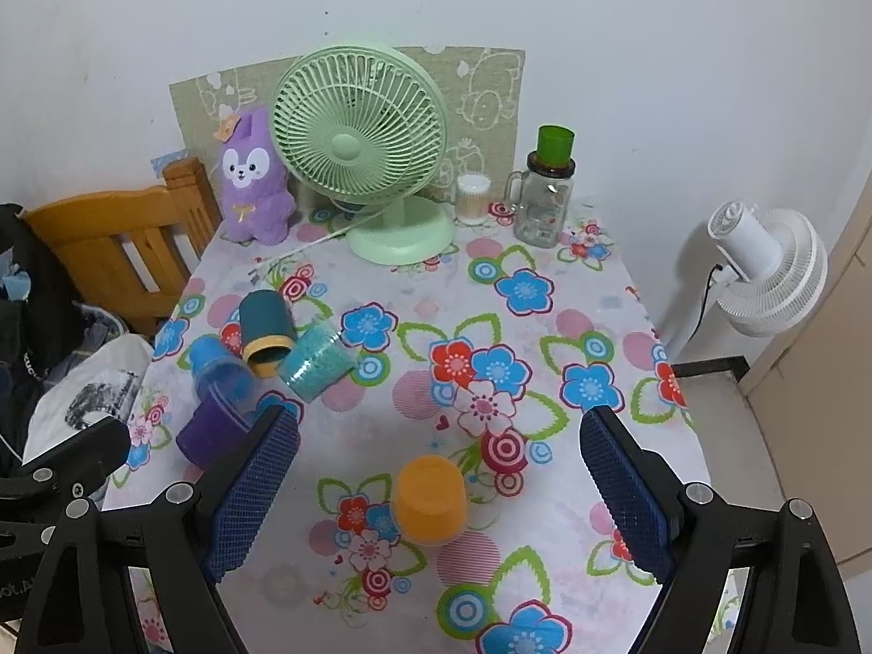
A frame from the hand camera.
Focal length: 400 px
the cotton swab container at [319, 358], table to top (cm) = 7
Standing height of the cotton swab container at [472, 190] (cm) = 7
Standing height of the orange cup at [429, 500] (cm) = 8
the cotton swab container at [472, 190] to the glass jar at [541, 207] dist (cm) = 12
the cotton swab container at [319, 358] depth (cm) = 41
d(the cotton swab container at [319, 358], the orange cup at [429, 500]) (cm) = 20
